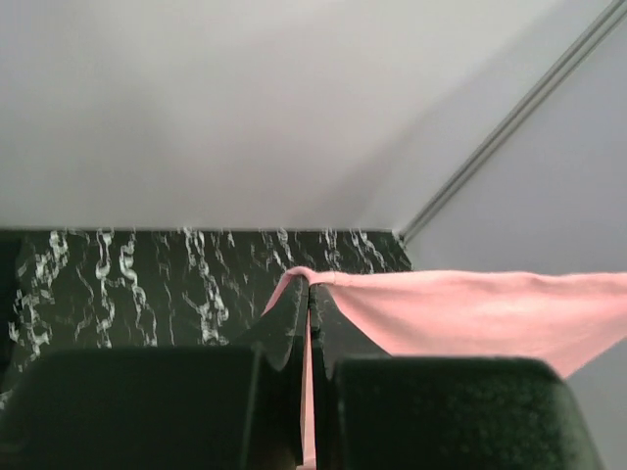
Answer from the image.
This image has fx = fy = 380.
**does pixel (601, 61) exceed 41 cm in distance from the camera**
Yes.

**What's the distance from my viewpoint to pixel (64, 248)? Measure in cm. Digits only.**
65.2

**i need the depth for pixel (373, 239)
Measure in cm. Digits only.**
107.2

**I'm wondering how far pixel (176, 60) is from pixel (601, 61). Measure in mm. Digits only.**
815

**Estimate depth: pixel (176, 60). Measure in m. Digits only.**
0.512

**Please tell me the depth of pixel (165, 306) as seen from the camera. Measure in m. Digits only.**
0.667

